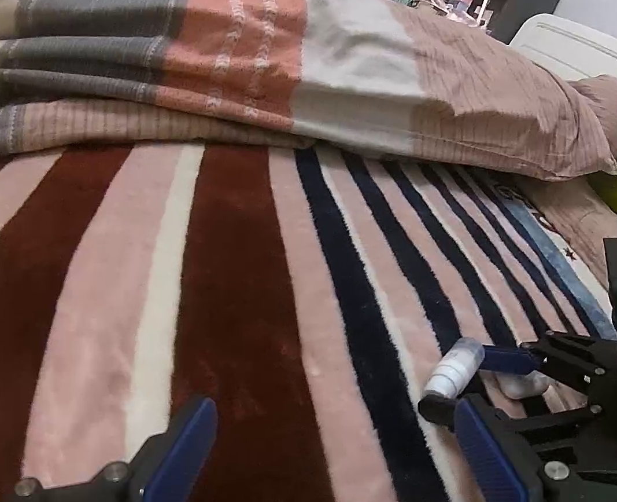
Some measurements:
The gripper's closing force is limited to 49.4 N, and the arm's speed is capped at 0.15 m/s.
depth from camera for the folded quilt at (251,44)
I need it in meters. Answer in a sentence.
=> The distance between the lens and the folded quilt at (251,44) is 0.358 meters.
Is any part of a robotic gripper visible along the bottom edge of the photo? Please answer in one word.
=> Yes
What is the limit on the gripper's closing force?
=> 49.4 N
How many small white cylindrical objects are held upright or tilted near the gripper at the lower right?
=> There is one such cylindrical object.
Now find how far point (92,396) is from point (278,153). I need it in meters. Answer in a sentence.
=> A straight line from point (278,153) to point (92,396) would be 0.335 meters long.
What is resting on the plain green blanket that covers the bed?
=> The blanket is not plain green; it has stripes in brown, pink, cream and navy, and a folded quilt rests on it.
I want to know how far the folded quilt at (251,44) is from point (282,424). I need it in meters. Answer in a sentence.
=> The distance separating the folded quilt at (251,44) and point (282,424) is roughly 0.385 meters.
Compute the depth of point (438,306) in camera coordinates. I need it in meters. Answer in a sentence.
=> Point (438,306) is at a depth of 0.274 meters.
